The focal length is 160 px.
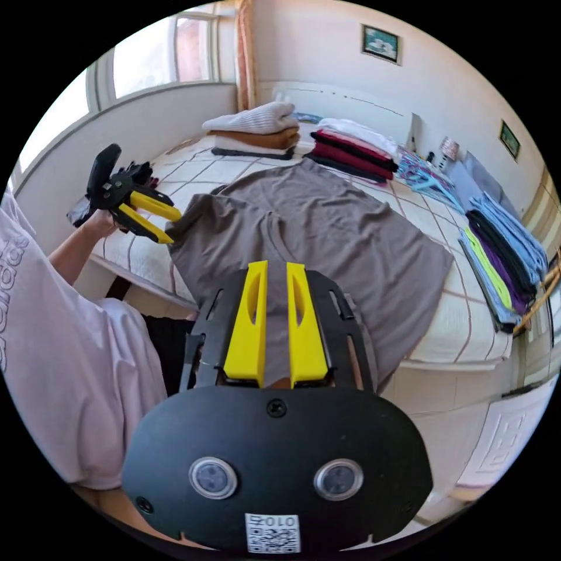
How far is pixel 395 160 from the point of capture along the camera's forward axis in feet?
1.165

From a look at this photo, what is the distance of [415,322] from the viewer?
0.822 feet

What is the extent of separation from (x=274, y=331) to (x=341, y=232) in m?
0.245

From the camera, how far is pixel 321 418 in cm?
4.2

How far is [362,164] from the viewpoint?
0.429 meters

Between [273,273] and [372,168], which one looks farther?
[372,168]

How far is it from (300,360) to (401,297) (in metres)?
0.305

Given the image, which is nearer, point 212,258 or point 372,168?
point 212,258

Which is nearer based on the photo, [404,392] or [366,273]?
[366,273]

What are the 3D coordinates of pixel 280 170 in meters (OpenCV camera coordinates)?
(0.000, -0.372, 0.452)

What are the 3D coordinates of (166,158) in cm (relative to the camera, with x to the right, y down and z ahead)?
(-66.5, -74.7, 63.3)

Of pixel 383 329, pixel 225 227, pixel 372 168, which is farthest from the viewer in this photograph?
pixel 372 168

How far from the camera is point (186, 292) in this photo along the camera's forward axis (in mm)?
326

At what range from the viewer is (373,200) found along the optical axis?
396 millimetres

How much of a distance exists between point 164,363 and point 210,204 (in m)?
0.327

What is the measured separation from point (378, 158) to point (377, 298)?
0.486m

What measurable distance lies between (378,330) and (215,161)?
2.587 feet

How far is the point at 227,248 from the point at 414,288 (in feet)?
1.270

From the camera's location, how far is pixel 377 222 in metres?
0.351

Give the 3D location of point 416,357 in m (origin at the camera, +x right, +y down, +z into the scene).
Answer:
(0.311, 0.161, 0.272)

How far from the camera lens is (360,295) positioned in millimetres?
265

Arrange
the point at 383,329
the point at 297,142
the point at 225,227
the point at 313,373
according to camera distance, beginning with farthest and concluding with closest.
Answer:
the point at 297,142, the point at 225,227, the point at 383,329, the point at 313,373

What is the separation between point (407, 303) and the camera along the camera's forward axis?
0.863 feet
